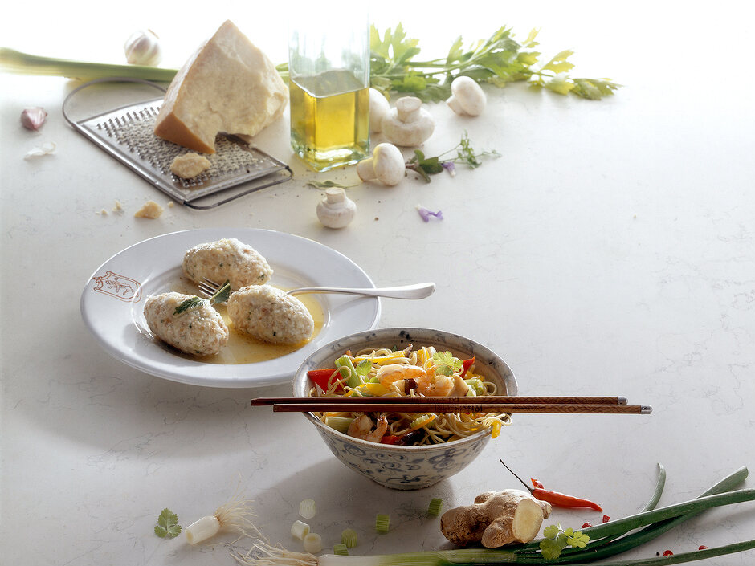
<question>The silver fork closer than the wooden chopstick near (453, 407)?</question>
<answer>no</answer>
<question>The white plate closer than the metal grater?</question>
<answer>yes</answer>
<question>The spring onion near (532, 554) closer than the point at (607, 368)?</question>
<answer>yes</answer>
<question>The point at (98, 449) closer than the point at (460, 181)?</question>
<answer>yes</answer>
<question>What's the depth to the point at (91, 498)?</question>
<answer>842 mm</answer>
